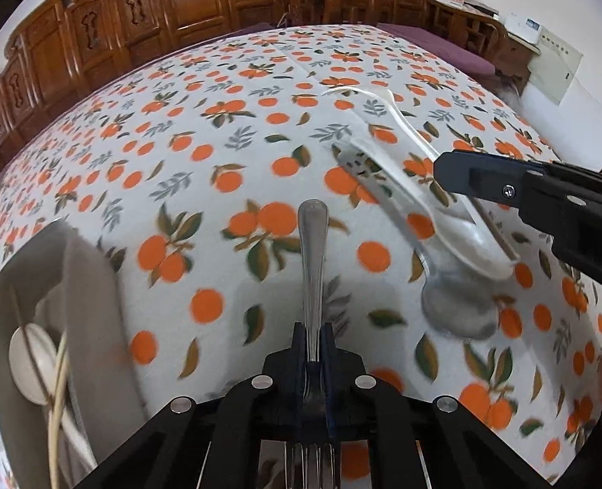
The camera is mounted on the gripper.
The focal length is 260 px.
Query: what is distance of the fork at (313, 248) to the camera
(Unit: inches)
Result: 6.0 in
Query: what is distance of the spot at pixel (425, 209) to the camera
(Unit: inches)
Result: 6.5 in
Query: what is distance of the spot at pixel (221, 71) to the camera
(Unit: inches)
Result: 12.2 in
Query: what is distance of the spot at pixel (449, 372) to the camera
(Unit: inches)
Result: 4.5 in
